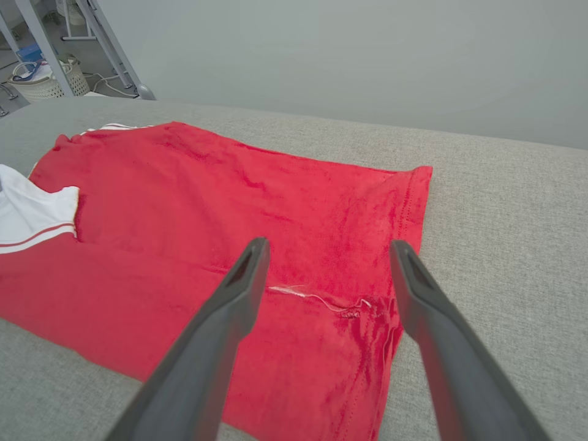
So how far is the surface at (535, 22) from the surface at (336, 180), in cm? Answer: 37.7 cm
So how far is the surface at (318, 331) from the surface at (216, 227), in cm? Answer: 12.9 cm
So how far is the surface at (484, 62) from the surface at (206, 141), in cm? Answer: 42.9 cm
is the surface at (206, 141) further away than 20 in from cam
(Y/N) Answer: N
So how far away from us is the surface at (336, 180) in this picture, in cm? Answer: 28.7 cm
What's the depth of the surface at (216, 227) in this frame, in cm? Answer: 27.0 cm
